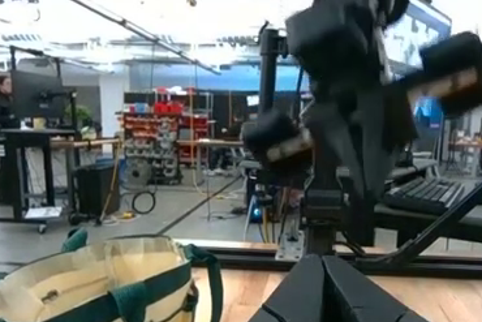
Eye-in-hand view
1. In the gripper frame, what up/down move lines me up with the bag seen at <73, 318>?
10.7 cm down.
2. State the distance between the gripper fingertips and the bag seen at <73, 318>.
About 22.0 cm.
